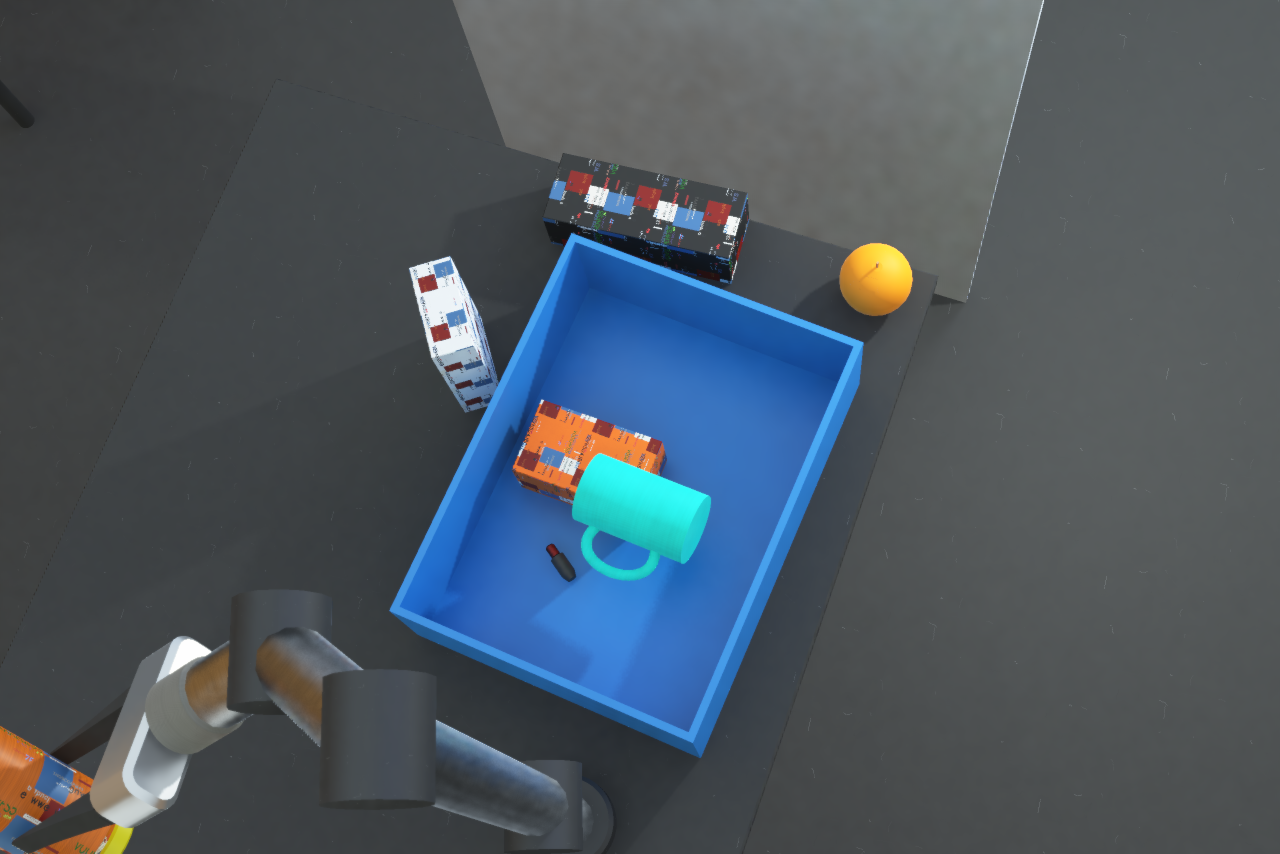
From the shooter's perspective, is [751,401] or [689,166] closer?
[751,401]

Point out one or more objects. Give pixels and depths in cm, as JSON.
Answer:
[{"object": "mug", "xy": [638, 514], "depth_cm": 151.1}]

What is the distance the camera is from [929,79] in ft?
6.666

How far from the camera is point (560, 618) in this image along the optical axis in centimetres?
162.3

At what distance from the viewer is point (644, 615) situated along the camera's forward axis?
5.302ft

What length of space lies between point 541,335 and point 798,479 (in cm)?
29.3

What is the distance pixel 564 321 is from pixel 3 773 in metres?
0.706

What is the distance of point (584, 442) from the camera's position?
1607 mm

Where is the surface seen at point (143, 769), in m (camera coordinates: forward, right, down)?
(1.113, -0.329, 0.227)

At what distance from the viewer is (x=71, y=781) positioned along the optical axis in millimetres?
1242

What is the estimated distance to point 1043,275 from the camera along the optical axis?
103.51 inches

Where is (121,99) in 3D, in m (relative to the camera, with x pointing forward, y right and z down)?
(2.876, -0.889, -0.562)

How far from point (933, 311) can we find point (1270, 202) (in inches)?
21.90

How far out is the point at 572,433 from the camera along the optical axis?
1610 mm

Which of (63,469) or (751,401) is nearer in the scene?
(751,401)

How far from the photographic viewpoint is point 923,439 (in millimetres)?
2567

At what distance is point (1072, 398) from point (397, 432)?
1.256 m

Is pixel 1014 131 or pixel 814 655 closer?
pixel 814 655
